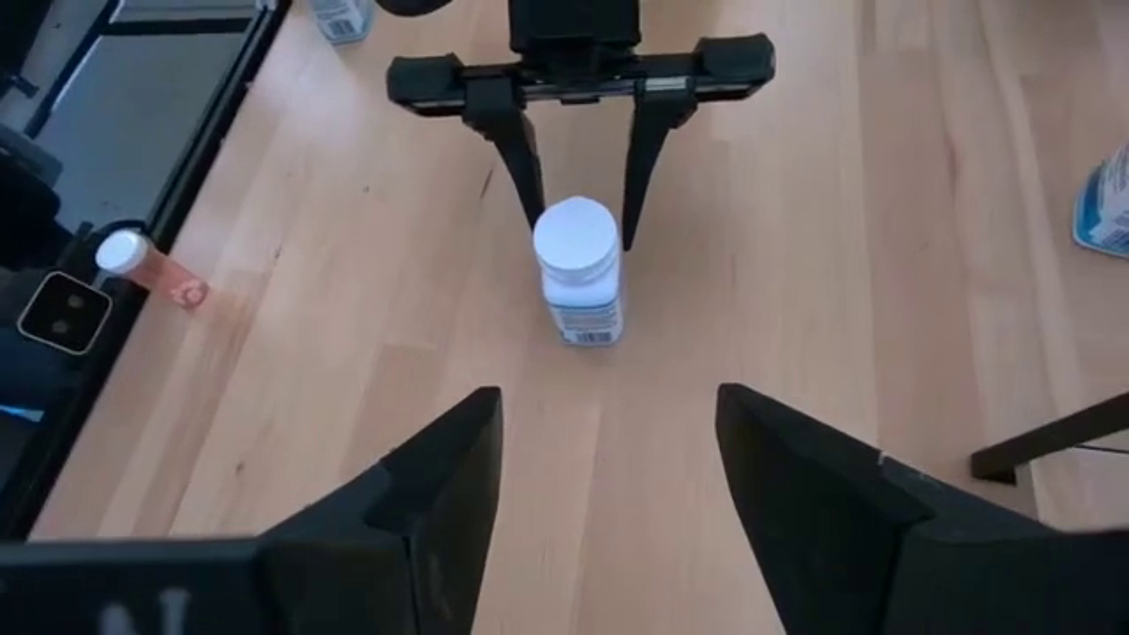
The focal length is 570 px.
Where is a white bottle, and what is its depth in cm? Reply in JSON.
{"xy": [574, 231], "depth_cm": 26.5}
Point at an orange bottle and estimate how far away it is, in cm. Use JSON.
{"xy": [131, 258], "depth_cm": 33.8}
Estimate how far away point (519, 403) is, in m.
0.322
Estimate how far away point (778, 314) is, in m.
0.319
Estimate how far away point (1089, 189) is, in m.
0.306
